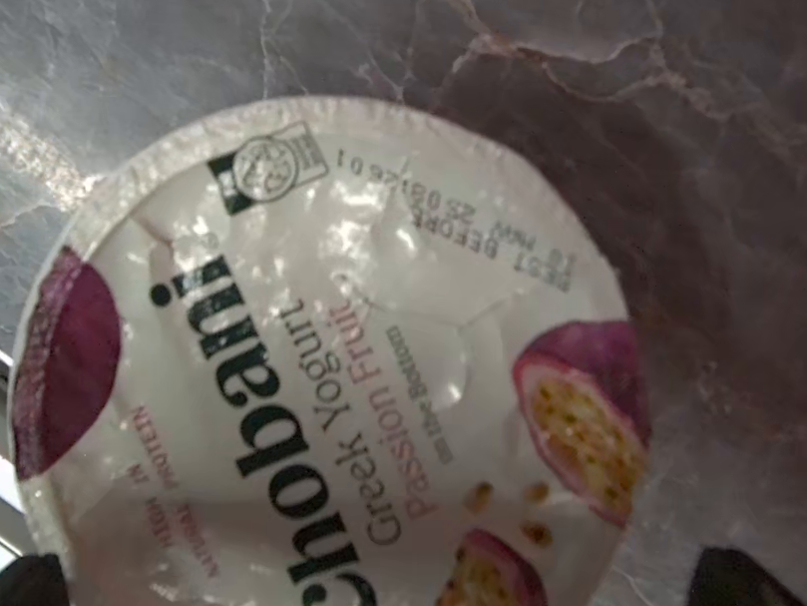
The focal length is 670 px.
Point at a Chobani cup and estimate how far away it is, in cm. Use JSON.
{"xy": [324, 415], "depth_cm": 9.0}
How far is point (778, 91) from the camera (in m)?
0.150
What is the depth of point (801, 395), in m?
0.160
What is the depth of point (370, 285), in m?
0.088
